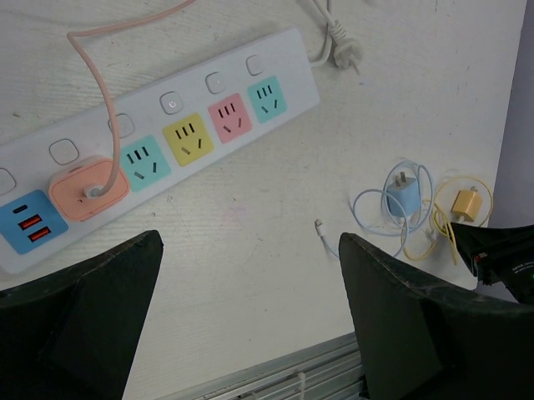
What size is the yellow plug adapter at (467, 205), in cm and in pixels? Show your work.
True size ≈ 5.9 cm
Opposite edges: (462, 218), (475, 186)
Size in pixels = √((475 - 462)² + (218 - 186)²) = 35 px
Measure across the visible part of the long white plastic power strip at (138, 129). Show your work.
True size ≈ 7.4 cm
Opposite edges: (120, 97), (170, 186)
Size in pixels = √((170 - 120)² + (186 - 97)²) = 102 px
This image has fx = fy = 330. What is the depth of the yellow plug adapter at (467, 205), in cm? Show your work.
Distance from the camera = focal length × true size / size in pixels = 330 × 5.9 / 35 = 55.6 cm
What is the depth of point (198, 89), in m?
0.263
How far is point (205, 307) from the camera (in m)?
0.336
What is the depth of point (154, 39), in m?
0.267
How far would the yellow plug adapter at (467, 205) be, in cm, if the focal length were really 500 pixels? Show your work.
Distance from the camera = focal length × true size / size in pixels = 500 × 5.9 / 35 = 84.3 cm
